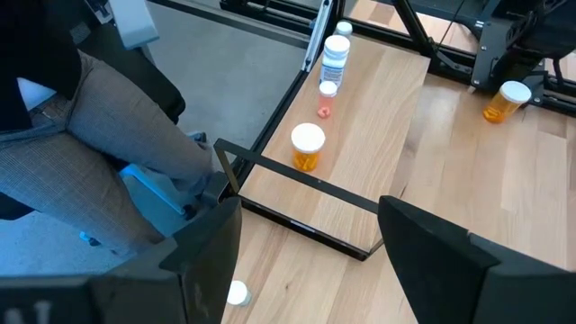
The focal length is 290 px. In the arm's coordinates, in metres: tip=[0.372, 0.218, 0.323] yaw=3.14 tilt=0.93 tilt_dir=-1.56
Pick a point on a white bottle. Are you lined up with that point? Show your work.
White bottle: pixel (337, 44)
Spot straight below the gripper: (303, 304)
Gap right in the picture ≈ 0.060 m
Gap up in the picture ≈ 0.349 m
Picture right, in the arm's axes = (cos(yaw), sin(yaw)) = (cos(3.14), sin(3.14)) = (-1.000, 0.002)
Picture up, in the arm's axes = (-sin(yaw), cos(yaw)) = (-0.002, -1.000)
Move = gap right × picture right + gap up × picture up = 0.060 × (-1.000, 0.002) + 0.349 × (-0.002, -1.000) = (-0.061, -0.349) m
Target = tip + move = (0.372, 0.218) + (-0.061, -0.349) = (0.311, -0.131) m
Length of the move = √((-0.061)² + (-0.349)²) = 0.354 m
Lined up (within 0.02 m)? 0.354 ≥ 0.02, so no
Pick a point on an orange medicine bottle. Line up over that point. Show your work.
Orange medicine bottle: pixel (309, 138)
Spot straight below the gripper: (303, 304)
Gap right in the picture ≈ 0.012 m
Gap up in the picture ≈ 0.189 m
Picture right, in the arm's axes = (cos(yaw), sin(yaw)) = (cos(3.14), sin(3.14)) = (-1.000, 0.002)
Picture up, in the arm's axes = (-sin(yaw), cos(yaw)) = (-0.002, -1.000)
Move = gap right × picture right + gap up × picture up = 0.012 × (-1.000, 0.002) + 0.189 × (-0.002, -1.000) = (-0.012, -0.189) m
Target = tip + move = (0.372, 0.218) + (-0.012, -0.189) = (0.360, 0.029) m
Length of the move = √((-0.012)² + (-0.189)²) = 0.189 m
Lined up to begin with (within 0.02 m)? 0.189 ≥ 0.02, so no
